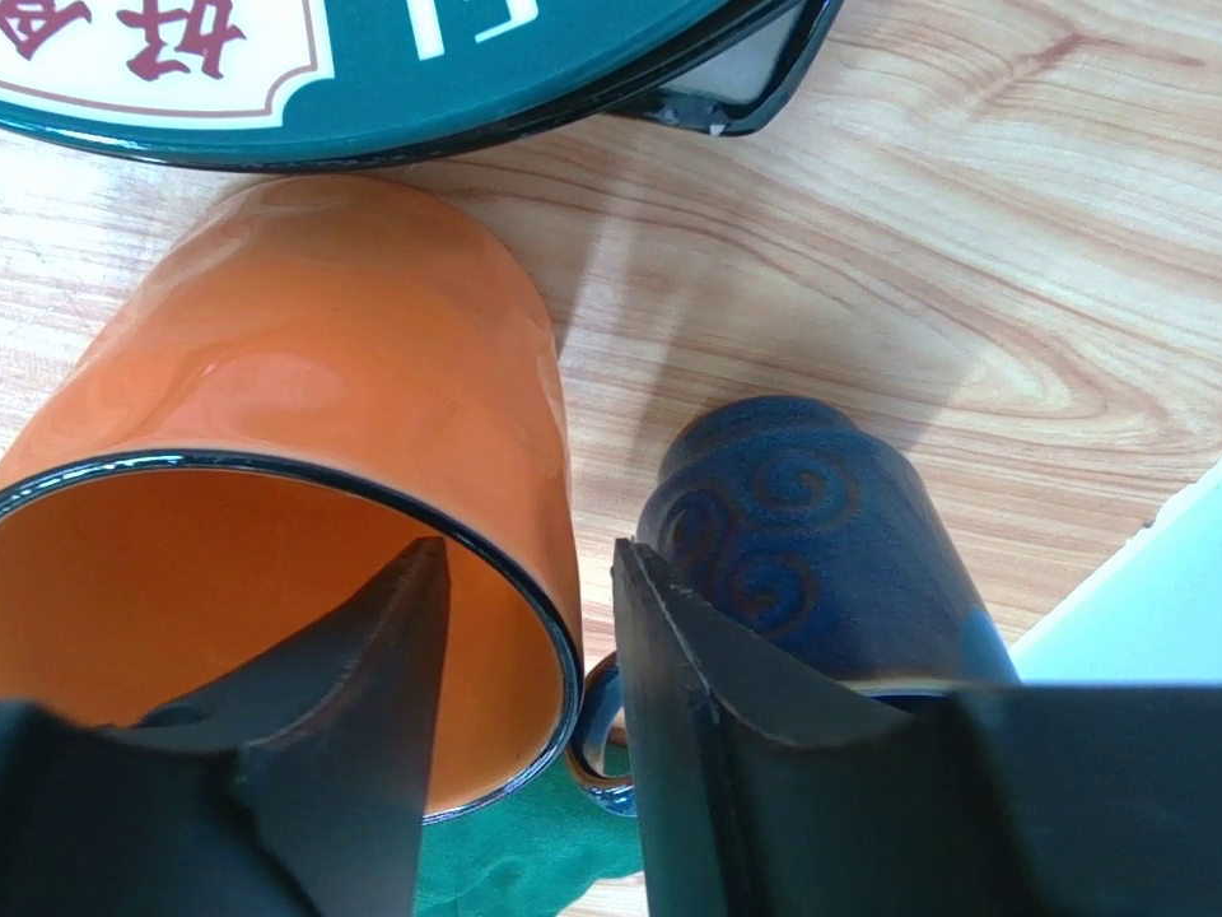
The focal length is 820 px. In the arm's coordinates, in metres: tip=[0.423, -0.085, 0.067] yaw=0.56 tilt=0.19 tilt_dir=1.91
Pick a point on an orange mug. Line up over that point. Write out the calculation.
Orange mug: pixel (304, 363)
Where the gripper would land: (531, 549)
Gap right in the picture ≈ -0.028 m
Gap up in the picture ≈ 0.051 m
Picture right, in the arm's axes = (cos(yaw), sin(yaw)) = (cos(0.56), sin(0.56)) = (0.847, 0.531)
Picture up, in the arm's axes = (-sin(yaw), cos(yaw)) = (-0.531, 0.847)
Move = gap right · picture right + gap up · picture up = -0.028 · (0.847, 0.531) + 0.051 · (-0.531, 0.847) = (-0.051, 0.028) m
Goal = tip + move = (0.423, -0.085) + (-0.051, 0.028) = (0.372, -0.057) m
Distance to move = √((-0.051)² + 0.028²) = 0.058 m
Lined up to begin with (within 0.02 m)? 0.058 ≥ 0.02, so no
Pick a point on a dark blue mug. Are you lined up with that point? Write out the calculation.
Dark blue mug: pixel (802, 535)
Where the gripper would land: (531, 549)
Gap right in the picture ≈ 0.049 m
Gap up in the picture ≈ 0.003 m
Picture right, in the arm's axes = (cos(yaw), sin(yaw)) = (cos(0.56), sin(0.56)) = (0.847, 0.531)
Picture up, in the arm's axes = (-sin(yaw), cos(yaw)) = (-0.531, 0.847)
Move = gap right · picture right + gap up · picture up = 0.049 · (0.847, 0.531) + 0.003 · (-0.531, 0.847) = (0.040, 0.029) m
Goal = tip + move = (0.423, -0.085) + (0.040, 0.029) = (0.463, -0.056) m
Distance to move = √(0.040² + 0.029²) = 0.049 m
Lined up (within 0.02 m)? 0.049 ≥ 0.02, so no
